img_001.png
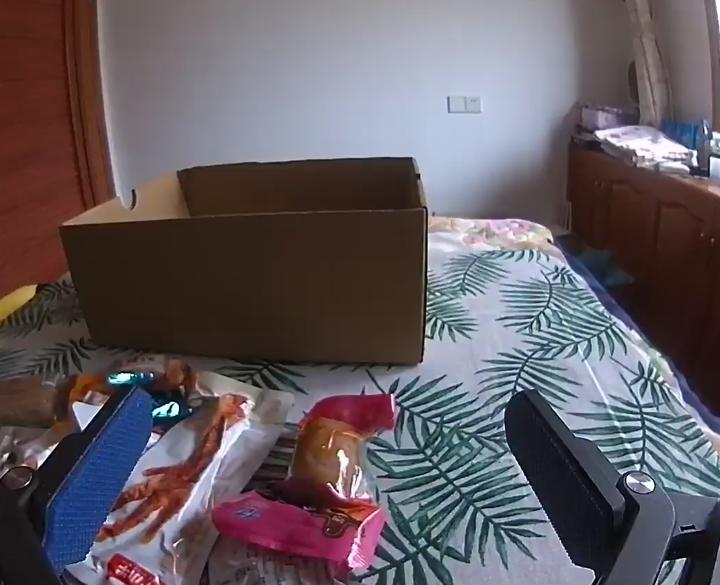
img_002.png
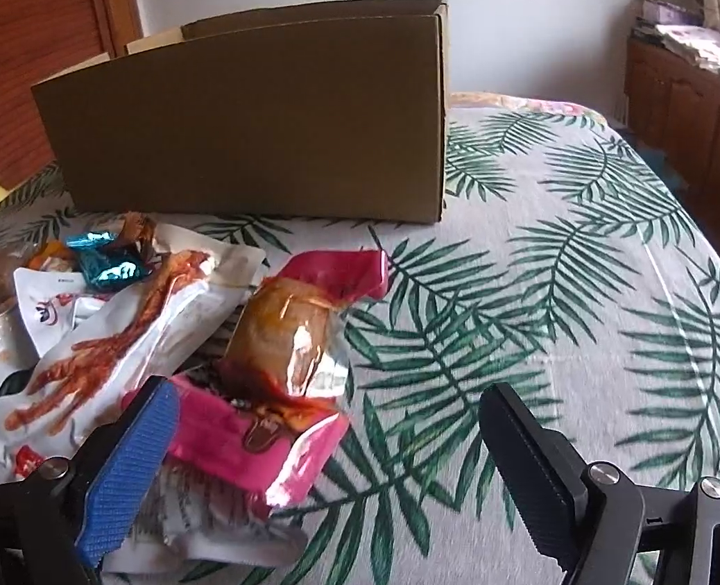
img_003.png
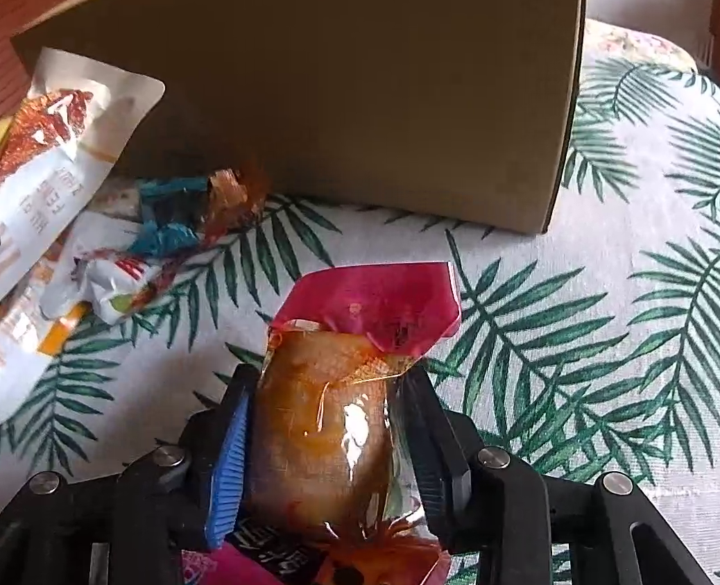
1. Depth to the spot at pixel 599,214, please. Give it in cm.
17.5 cm
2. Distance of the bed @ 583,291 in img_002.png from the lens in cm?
19.9 cm
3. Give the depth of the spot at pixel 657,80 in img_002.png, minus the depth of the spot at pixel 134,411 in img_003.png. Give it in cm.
120.9 cm
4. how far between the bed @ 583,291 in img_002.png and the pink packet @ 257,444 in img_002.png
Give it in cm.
17.2 cm
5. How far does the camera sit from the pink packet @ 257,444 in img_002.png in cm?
11.8 cm
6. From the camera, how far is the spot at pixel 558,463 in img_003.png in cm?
11.7 cm
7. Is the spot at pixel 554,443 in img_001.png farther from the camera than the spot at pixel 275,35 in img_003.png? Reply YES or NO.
NO
